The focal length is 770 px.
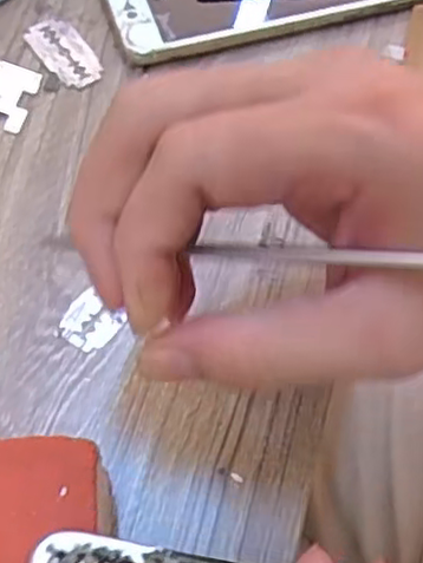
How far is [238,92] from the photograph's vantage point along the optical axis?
0.642 feet

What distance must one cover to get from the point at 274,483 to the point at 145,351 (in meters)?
0.075

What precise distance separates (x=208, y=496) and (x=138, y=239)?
0.103m

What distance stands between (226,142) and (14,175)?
15.5cm

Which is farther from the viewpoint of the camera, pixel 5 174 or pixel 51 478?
pixel 5 174

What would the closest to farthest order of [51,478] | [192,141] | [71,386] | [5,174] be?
[192,141] → [51,478] → [71,386] → [5,174]

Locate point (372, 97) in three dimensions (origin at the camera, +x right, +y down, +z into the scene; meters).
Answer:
(0.038, -0.043, 0.188)

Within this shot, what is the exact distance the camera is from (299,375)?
20.2 cm

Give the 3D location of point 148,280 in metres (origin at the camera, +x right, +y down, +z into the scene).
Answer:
(-0.017, 0.000, 0.201)

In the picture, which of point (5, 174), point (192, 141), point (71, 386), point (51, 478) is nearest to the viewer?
point (192, 141)

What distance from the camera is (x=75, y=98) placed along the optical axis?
0.339 m

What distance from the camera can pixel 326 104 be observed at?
18.9cm

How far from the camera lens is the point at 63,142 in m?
0.326

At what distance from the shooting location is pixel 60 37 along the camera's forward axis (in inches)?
13.96

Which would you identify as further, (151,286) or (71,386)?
(71,386)

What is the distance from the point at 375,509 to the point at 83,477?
0.786 feet

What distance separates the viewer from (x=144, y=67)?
0.346 meters

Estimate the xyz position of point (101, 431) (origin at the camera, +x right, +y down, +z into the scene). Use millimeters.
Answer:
(-39, 53, 264)

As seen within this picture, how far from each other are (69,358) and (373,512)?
0.213m

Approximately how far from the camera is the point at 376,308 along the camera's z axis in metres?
0.195

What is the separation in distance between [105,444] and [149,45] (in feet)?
0.586

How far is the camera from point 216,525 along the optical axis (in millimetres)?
248
